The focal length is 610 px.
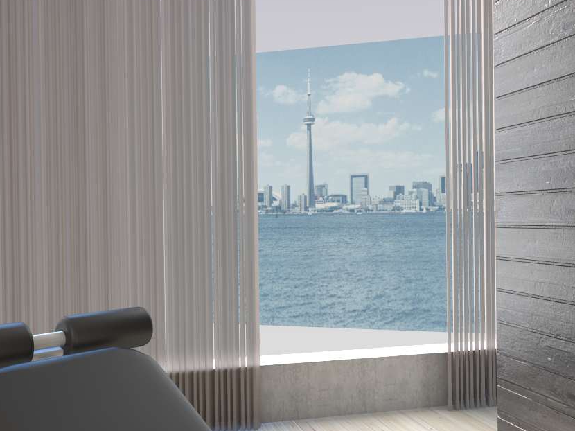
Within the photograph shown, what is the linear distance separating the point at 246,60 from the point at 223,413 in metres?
1.54

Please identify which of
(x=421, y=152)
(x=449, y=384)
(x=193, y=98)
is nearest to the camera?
(x=193, y=98)

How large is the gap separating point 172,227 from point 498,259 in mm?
1333

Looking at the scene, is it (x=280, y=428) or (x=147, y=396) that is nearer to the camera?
(x=147, y=396)

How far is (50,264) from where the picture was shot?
245 centimetres

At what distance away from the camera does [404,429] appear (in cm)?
269

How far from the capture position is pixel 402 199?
3134 centimetres

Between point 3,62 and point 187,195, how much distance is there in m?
0.90

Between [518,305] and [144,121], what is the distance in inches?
65.3

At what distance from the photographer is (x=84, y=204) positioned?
248cm

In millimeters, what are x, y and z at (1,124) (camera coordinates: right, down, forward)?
(-1136, -362, 2396)

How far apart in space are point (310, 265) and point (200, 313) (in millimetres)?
29976

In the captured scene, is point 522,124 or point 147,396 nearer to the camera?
point 147,396

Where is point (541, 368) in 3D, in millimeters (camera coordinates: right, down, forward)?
(910, 549, 2240)

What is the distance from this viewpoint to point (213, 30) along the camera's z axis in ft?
8.70

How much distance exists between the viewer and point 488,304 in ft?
9.84

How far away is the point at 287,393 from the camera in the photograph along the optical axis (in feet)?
9.19

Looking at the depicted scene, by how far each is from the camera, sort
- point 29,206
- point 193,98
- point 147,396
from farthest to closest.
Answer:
point 193,98
point 29,206
point 147,396

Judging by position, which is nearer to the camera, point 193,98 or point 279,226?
point 193,98

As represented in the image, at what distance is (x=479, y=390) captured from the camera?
298 cm

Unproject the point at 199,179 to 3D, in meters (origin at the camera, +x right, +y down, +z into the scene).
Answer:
(-0.38, -0.16, 2.63)

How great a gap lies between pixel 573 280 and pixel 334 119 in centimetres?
3059

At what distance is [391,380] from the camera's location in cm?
294
